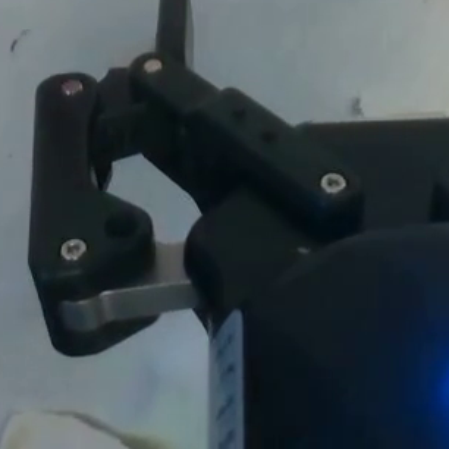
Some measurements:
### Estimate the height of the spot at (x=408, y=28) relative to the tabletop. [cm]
0.0 centimetres

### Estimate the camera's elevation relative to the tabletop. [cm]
32.8 centimetres

